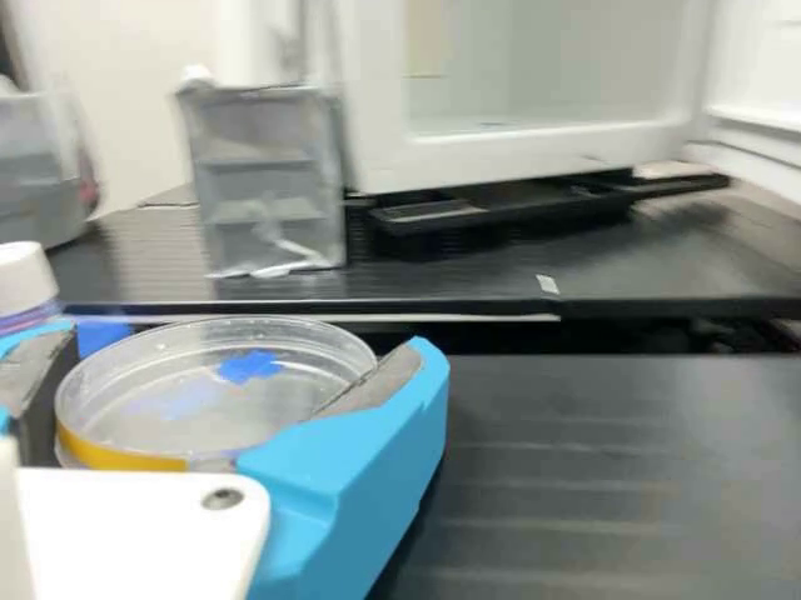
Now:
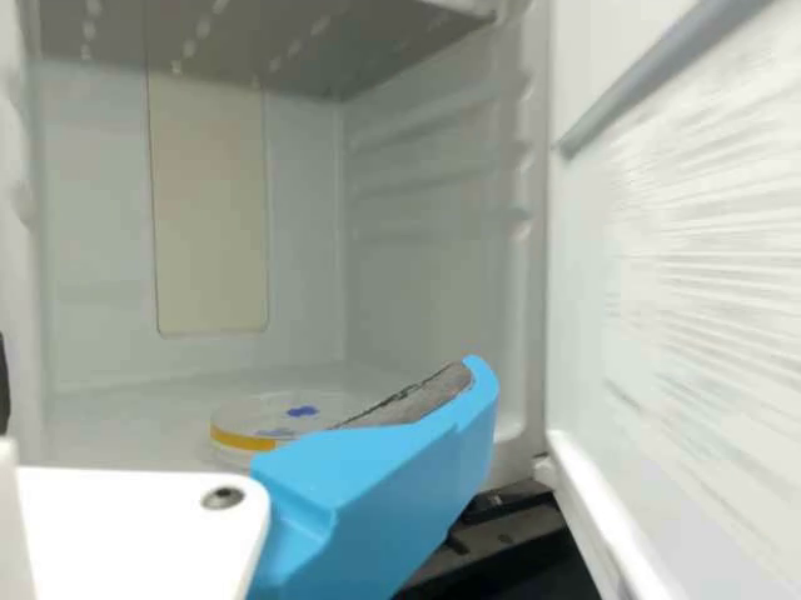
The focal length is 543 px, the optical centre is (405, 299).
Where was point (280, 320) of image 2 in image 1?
[471, 63]
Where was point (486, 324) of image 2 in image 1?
[675, 34]
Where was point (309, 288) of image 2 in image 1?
[495, 33]
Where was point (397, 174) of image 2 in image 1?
out of view
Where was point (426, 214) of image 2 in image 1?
out of view
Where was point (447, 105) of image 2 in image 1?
out of view
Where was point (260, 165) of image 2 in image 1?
out of view
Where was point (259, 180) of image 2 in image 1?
out of view
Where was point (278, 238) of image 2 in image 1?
out of view
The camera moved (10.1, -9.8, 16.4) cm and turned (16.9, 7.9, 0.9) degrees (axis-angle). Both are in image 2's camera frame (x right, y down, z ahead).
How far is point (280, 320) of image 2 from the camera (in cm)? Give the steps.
Match in image 1: (471, 63)
Lens distortion: small
With the camera's turn undone = (471, 63) rotated by (-16.9, -7.9, -0.9) degrees = (391, 237)
Disparity in x = 391 - 280 = 111 px
Pixels from centre = 391 - 405 = -14 px
Depth = (focal length * move right - pixels from centre * move ahead) / disparity = (543 * 10.1 - (-14) * 16.4) / 111 = (5484.3 - (-229.6)) / 111 = 5713.9 / 111 = 51.5 cm
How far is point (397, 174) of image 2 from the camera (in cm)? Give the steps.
Match in image 1: out of view, so can't triangulate
Estimated depth ~ 46.7 cm
